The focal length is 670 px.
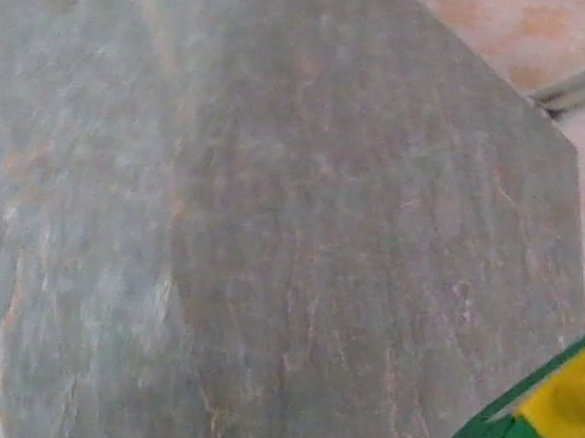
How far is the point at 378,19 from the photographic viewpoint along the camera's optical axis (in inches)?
24.00

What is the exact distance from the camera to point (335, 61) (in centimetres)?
55.0

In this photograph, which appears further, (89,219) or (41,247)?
(89,219)

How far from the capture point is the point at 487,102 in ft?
2.33

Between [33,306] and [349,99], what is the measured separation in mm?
320

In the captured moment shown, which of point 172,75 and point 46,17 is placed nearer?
point 46,17

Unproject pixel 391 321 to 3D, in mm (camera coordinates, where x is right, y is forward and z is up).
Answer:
(75, 508, -79)

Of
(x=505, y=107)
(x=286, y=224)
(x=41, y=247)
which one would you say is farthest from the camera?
(x=505, y=107)

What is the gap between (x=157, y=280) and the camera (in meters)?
0.38

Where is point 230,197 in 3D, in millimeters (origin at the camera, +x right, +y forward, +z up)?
(-41, 432, 13)

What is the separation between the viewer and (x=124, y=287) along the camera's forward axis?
0.36 metres

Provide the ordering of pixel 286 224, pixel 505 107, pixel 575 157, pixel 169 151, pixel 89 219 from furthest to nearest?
pixel 575 157 → pixel 505 107 → pixel 286 224 → pixel 169 151 → pixel 89 219

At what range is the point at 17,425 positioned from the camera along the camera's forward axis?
0.30 meters

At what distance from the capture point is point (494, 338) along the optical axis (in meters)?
0.60

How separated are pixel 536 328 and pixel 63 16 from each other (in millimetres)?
511

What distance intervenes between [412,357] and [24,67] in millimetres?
342

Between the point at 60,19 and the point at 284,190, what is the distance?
0.596ft

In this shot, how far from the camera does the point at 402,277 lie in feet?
1.75

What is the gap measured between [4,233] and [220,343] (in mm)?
141

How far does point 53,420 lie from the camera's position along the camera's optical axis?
31.1cm

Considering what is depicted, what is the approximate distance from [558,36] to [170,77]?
543 mm

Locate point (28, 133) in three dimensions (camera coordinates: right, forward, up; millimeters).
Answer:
(-141, 346, 46)

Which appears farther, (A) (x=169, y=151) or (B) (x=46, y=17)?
(A) (x=169, y=151)
